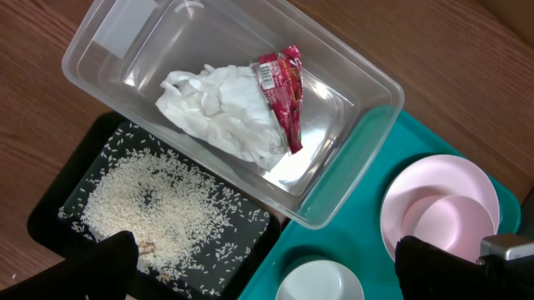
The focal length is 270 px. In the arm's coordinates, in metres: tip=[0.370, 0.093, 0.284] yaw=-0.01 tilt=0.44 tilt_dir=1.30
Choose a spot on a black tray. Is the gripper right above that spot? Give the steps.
Black tray: pixel (52, 233)
Spot straight below the gripper: (243, 167)
Error right in the picture ≈ -0.252 m
Error up in the picture ≈ -0.088 m
Picture right, in the arm's axes = (cos(yaw), sin(yaw)) = (cos(-0.01), sin(-0.01)) = (1.000, -0.010)
Picture up, in the arm's axes = (-sin(yaw), cos(yaw)) = (0.010, 1.000)
Move = error right × picture right + error up × picture up = -0.252 × (1.000, -0.010) + (-0.088) × (0.010, 1.000) = (-0.253, -0.085) m
New position = tip + move = (0.370, 0.093) + (-0.253, -0.085) = (0.117, 0.008) m
Distance to move = √((-0.253)² + (-0.085)²) = 0.267 m
Lined up (within 0.02 m)? 0.267 ≥ 0.02, so no
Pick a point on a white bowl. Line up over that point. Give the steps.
White bowl: pixel (321, 280)
Spot straight below the gripper: (243, 167)
Error right in the picture ≈ 0.114 m
Error up in the picture ≈ -0.167 m
Picture right, in the arm's axes = (cos(yaw), sin(yaw)) = (cos(-0.01), sin(-0.01)) = (1.000, -0.010)
Picture up, in the arm's axes = (-sin(yaw), cos(yaw)) = (0.010, 1.000)
Move = error right × picture right + error up × picture up = 0.114 × (1.000, -0.010) + (-0.167) × (0.010, 1.000) = (0.112, -0.168) m
New position = tip + move = (0.370, 0.093) + (0.112, -0.168) = (0.482, -0.075) m
Distance to move = √(0.112² + (-0.168)²) = 0.202 m
Lined up already (within 0.02 m)? 0.202 ≥ 0.02, so no
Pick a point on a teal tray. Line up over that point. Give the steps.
Teal tray: pixel (347, 241)
Spot straight below the gripper: (243, 167)
Error right in the picture ≈ 0.154 m
Error up in the picture ≈ -0.110 m
Picture right, in the arm's axes = (cos(yaw), sin(yaw)) = (cos(-0.01), sin(-0.01)) = (1.000, -0.010)
Picture up, in the arm's axes = (-sin(yaw), cos(yaw)) = (0.010, 1.000)
Move = error right × picture right + error up × picture up = 0.154 × (1.000, -0.010) + (-0.110) × (0.010, 1.000) = (0.153, -0.112) m
New position = tip + move = (0.370, 0.093) + (0.153, -0.112) = (0.523, -0.019) m
Distance to move = √(0.153² + (-0.112)²) = 0.190 m
Lined up already (within 0.02 m)? 0.190 ≥ 0.02, so no
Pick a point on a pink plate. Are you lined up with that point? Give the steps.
Pink plate: pixel (442, 175)
Spot straight below the gripper: (243, 167)
Error right in the picture ≈ 0.294 m
Error up in the picture ≈ -0.011 m
Picture right, in the arm's axes = (cos(yaw), sin(yaw)) = (cos(-0.01), sin(-0.01)) = (1.000, -0.010)
Picture up, in the arm's axes = (-sin(yaw), cos(yaw)) = (0.010, 1.000)
Move = error right × picture right + error up × picture up = 0.294 × (1.000, -0.010) + (-0.011) × (0.010, 1.000) = (0.294, -0.014) m
New position = tip + move = (0.370, 0.093) + (0.294, -0.014) = (0.664, 0.079) m
Distance to move = √(0.294² + (-0.014)²) = 0.294 m
Lined up (within 0.02 m)? 0.294 ≥ 0.02, so no
